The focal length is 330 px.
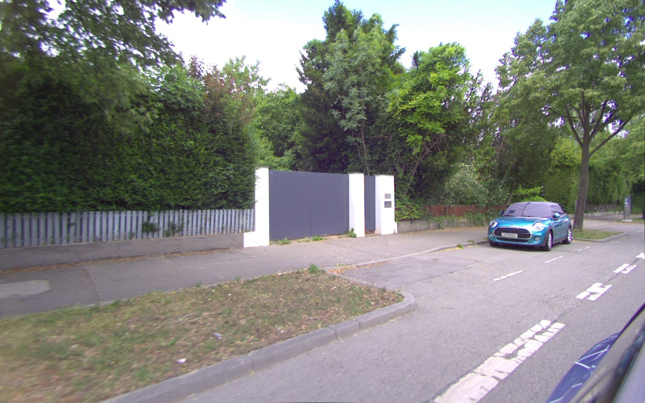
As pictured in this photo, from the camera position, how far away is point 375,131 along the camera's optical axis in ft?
44.8

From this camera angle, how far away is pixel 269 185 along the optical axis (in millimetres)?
9444

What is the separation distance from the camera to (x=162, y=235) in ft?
24.3

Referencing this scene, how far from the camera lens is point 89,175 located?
620cm

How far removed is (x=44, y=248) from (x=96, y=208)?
107 centimetres

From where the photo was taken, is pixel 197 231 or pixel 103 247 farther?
pixel 197 231

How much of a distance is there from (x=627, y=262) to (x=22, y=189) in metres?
12.7

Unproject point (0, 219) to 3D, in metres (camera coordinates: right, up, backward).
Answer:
(-5.37, -0.35, -5.63)

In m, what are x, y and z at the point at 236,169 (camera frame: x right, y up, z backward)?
(-2.01, 0.68, -8.24)

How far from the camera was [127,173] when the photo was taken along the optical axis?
6726 millimetres

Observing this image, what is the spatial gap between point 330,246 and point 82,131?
6.14 metres

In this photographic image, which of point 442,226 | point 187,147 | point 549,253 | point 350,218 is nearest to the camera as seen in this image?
point 187,147

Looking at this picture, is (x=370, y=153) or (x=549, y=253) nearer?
(x=549, y=253)

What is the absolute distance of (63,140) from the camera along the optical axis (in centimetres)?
606

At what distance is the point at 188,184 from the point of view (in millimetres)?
7606

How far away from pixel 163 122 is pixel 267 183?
298 cm

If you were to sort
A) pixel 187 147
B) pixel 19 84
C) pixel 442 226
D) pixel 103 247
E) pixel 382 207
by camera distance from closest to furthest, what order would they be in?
pixel 19 84 → pixel 103 247 → pixel 187 147 → pixel 382 207 → pixel 442 226

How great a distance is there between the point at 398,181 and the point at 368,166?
4.30ft

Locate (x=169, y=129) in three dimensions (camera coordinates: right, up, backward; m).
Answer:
(-3.24, 1.42, -7.25)

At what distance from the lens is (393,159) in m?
13.2

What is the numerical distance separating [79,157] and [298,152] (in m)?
12.6

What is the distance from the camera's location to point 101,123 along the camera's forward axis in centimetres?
637

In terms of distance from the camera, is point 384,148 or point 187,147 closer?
point 187,147
